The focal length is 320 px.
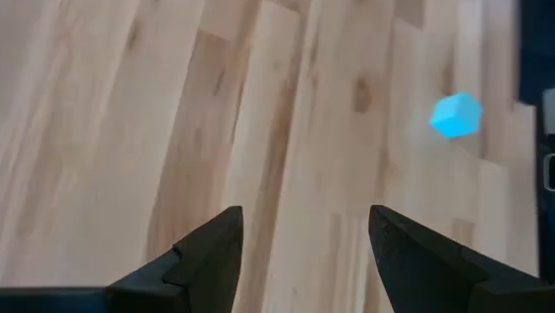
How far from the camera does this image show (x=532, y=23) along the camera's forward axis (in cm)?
42.0

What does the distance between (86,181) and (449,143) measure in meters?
0.326

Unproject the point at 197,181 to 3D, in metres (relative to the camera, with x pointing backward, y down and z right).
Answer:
(-0.228, 0.018, -0.057)

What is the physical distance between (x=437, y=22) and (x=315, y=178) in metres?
0.239

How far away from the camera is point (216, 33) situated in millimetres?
253

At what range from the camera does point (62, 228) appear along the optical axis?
7.59 inches

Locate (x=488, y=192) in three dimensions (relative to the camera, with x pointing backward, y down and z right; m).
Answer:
(-0.339, 0.039, 0.227)

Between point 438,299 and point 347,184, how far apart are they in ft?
0.685

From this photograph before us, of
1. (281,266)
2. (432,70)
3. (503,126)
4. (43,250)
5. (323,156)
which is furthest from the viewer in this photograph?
(503,126)

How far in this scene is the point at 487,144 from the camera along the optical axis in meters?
0.350

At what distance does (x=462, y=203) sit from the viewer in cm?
32.2

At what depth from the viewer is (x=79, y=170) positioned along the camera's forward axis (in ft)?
0.661

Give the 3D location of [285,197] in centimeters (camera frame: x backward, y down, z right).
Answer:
(-25.1, 3.2, 0.6)

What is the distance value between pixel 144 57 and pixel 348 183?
18.6 centimetres

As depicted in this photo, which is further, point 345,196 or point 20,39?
point 345,196

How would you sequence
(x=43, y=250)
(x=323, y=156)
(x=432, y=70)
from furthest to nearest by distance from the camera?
(x=432, y=70), (x=323, y=156), (x=43, y=250)

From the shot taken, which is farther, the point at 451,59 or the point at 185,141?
the point at 451,59

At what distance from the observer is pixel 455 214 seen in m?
0.316

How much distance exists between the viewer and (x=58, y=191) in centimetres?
19.5

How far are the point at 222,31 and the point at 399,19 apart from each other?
0.625ft

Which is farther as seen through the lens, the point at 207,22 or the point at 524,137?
the point at 524,137

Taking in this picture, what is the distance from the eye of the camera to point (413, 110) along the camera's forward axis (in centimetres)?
31.7
